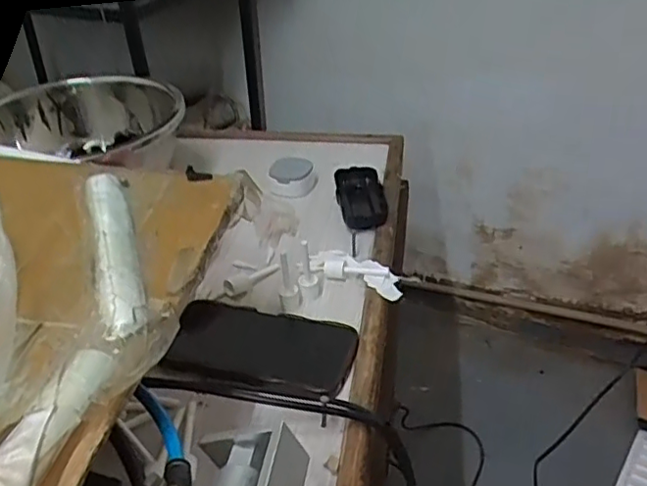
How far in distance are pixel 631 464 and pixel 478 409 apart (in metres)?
0.32

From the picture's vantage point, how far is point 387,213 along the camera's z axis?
2.298 feet

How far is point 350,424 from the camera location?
18.02 inches

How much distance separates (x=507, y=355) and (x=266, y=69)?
987 mm

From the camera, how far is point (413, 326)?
1.53 m

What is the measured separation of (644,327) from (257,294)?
3.927 feet

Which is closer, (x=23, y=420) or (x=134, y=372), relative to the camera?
(x=23, y=420)

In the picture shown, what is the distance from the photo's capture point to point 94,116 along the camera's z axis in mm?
815

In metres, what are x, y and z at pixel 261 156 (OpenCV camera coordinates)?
(-0.087, -0.121, 0.851)

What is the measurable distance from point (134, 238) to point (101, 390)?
0.14 meters

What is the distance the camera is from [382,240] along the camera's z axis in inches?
26.31

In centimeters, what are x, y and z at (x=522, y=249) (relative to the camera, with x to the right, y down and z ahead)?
(49.0, 1.6, 150.6)

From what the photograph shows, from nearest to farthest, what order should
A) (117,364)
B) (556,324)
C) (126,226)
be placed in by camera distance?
1. (117,364)
2. (126,226)
3. (556,324)

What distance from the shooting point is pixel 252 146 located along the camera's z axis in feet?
2.94

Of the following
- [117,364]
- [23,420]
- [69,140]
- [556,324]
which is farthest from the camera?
[556,324]

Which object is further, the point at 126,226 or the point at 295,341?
the point at 295,341

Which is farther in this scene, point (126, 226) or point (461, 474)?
point (461, 474)

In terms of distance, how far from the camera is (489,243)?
1.56m

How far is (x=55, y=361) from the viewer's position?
1.116 ft

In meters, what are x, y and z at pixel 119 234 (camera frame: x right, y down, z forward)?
(-0.137, -0.006, 0.409)

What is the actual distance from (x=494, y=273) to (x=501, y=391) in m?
0.32

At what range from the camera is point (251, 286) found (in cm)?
61.2

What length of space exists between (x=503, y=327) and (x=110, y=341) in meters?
1.44
